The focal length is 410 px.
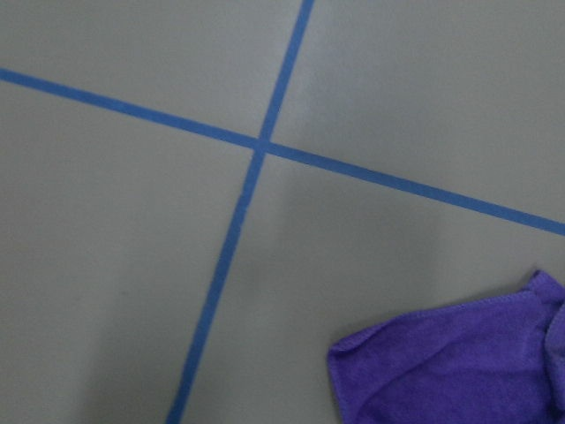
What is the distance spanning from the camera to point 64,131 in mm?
320

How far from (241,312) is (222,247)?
0.05 meters

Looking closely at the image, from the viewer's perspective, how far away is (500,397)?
0.968ft

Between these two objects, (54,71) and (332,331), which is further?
(54,71)

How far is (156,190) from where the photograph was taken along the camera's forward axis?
0.31 meters

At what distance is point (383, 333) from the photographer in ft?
0.98

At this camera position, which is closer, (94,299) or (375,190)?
(94,299)

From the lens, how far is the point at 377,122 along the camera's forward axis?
338 mm

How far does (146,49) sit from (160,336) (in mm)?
231

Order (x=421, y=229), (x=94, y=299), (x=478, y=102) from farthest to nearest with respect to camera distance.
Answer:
(x=478, y=102) > (x=421, y=229) > (x=94, y=299)

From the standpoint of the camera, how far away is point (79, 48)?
1.103ft

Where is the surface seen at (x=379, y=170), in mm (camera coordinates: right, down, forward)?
(77, -33, 329)

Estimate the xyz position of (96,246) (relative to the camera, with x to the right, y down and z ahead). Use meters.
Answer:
(-0.138, 0.027, 0.302)

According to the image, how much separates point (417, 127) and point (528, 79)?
115 millimetres

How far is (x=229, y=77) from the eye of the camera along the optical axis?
339 millimetres

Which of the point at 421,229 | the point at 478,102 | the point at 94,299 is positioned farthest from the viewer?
the point at 478,102

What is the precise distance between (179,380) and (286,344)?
0.08m

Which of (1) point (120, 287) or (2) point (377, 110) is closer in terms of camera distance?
(1) point (120, 287)

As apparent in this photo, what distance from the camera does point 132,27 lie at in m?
0.34

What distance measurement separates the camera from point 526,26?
0.37m

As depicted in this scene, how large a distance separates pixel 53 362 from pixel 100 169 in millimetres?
143

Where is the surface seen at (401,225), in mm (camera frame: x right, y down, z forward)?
(92, 12, 321)

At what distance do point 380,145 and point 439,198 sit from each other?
2.50 inches
